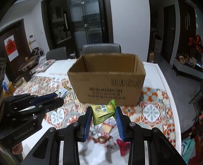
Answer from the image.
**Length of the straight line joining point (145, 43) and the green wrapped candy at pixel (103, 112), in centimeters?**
138.6 centimeters

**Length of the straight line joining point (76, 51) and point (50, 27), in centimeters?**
104.4 centimeters

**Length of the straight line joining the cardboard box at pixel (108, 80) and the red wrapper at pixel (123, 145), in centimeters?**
19.1 centimeters

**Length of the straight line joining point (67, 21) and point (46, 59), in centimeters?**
303.8 centimeters

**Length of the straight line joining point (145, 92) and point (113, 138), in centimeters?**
24.6 centimeters

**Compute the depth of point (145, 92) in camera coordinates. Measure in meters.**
0.335 meters

